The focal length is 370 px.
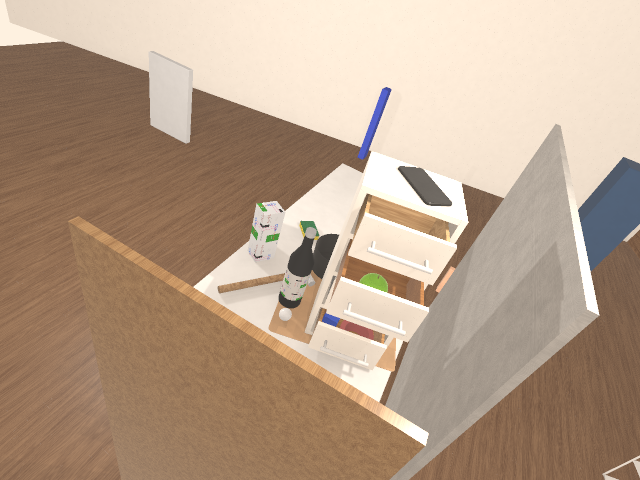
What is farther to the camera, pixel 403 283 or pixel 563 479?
pixel 563 479

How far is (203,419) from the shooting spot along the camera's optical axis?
809 millimetres

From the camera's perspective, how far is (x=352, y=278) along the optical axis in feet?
3.20

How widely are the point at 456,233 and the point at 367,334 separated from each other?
1.508 ft

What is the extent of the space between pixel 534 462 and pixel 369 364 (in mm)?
1558

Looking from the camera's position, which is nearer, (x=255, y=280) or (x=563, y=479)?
(x=255, y=280)

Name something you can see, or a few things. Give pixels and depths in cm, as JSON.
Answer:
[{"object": "box", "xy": [265, 230], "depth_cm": 124.5}, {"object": "hammer", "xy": [256, 283], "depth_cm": 123.0}, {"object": "phone", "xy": [425, 186], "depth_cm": 87.6}, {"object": "bottle", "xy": [298, 272], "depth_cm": 110.9}]

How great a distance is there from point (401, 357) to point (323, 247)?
117.1 cm

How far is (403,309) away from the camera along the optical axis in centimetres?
80.5

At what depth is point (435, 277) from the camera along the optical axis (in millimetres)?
816

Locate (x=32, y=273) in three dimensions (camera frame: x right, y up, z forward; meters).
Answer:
(-1.570, -0.183, 2.042)

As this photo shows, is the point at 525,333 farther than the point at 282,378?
Yes

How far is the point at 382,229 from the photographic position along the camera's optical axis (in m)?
0.77

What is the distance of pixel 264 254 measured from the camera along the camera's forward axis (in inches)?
52.22

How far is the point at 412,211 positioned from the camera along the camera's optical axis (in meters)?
0.95

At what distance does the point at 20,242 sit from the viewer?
217.4cm

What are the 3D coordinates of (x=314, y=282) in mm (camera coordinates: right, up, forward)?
(-19, -148, 1305)

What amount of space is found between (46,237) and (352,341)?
7.008ft
